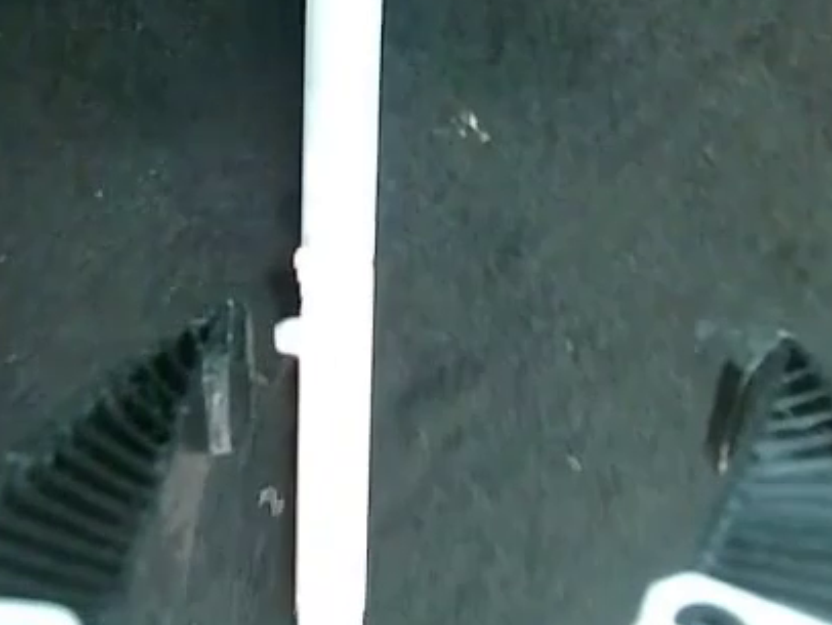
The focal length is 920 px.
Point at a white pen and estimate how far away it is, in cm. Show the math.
Pixel: (330, 332)
Opposite edges: (295, 269), (373, 271)
Span in pixels = √((373 - 295)² + (271 - 269)²) = 78 px
Actual span ≈ 1.4 cm
Distance = focal length × actual span / span in pixels = 920 × 1.4 / 78 = 16.5 cm
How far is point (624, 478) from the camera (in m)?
0.183
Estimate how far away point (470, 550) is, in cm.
17.9
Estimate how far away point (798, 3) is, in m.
0.179
